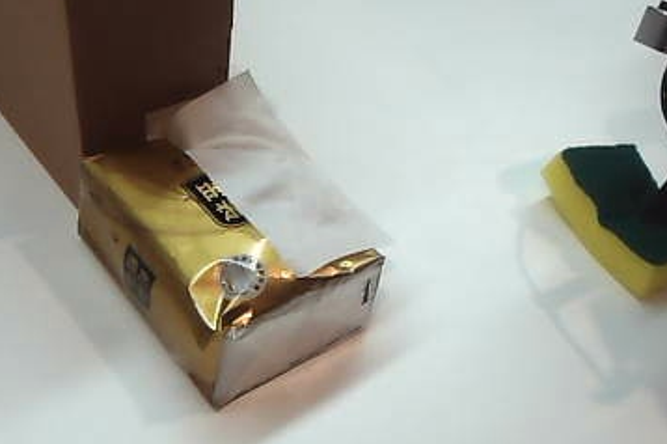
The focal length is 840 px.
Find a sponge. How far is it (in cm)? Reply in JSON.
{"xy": [604, 191], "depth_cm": 53.5}
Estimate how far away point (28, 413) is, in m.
0.388
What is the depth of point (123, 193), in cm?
41.8
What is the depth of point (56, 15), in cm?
39.0
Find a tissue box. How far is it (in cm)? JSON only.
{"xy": [211, 284], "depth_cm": 38.6}
